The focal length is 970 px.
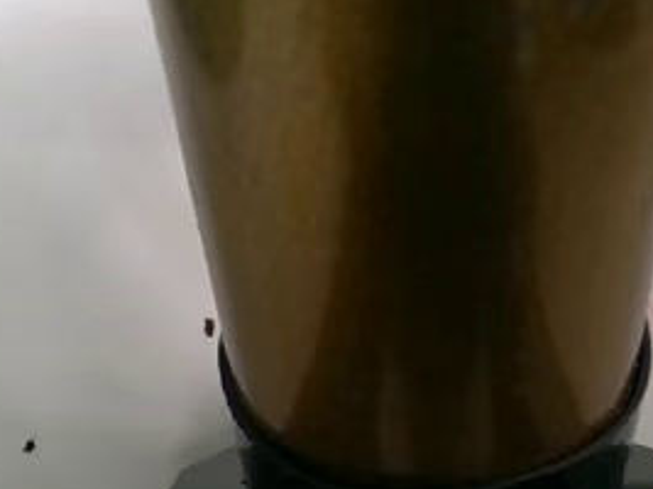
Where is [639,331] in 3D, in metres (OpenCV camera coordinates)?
(0.021, 0.006, 0.065)

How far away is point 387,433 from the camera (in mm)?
59

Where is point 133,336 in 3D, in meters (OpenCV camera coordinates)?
(-0.025, 0.012, 0.123)

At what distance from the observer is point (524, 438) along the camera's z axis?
0.195 ft

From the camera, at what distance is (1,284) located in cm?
13.1

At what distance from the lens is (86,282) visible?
0.130m

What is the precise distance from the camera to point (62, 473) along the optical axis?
109mm

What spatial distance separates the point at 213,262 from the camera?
2.45 inches

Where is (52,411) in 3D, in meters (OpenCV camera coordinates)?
(-0.033, 0.020, 0.116)

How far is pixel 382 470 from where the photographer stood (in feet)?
0.198

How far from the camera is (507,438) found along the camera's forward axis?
2.33 inches

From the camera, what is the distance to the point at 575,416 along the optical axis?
0.061m
